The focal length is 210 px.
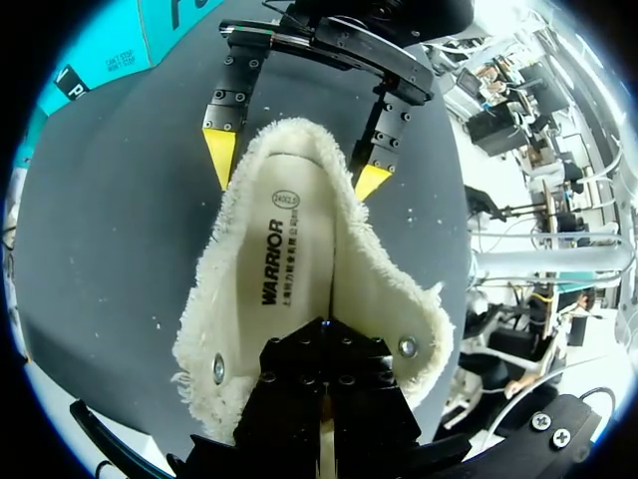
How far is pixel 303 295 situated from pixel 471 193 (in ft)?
3.21

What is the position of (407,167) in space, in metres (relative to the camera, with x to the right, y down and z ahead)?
(0.086, -0.081, 0.197)

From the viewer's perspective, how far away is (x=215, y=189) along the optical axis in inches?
5.18

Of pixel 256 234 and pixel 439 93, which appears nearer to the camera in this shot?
pixel 256 234

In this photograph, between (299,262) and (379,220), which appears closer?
(299,262)

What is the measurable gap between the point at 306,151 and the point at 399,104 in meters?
0.07

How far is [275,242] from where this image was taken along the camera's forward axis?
0.12m

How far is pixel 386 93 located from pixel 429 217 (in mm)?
142

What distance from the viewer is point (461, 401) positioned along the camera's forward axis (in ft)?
3.31

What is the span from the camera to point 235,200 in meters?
0.09

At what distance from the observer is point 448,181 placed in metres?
0.23

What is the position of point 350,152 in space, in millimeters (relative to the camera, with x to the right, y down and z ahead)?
(23, -82, 173)

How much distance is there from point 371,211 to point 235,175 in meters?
0.12

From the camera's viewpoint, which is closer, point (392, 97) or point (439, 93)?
point (392, 97)

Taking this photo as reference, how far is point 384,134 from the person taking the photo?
0.368ft

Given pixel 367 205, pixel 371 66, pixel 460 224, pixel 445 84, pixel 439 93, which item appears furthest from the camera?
pixel 445 84

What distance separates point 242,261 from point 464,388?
69.52 inches

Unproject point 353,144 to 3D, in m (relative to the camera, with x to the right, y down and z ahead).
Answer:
(0.026, -0.091, 0.175)

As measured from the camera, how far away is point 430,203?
20.6 centimetres

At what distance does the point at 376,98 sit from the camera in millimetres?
192

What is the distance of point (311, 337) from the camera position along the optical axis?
0.296 feet

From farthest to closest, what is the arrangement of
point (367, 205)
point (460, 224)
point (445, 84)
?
1. point (445, 84)
2. point (460, 224)
3. point (367, 205)

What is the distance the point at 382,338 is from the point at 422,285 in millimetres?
125
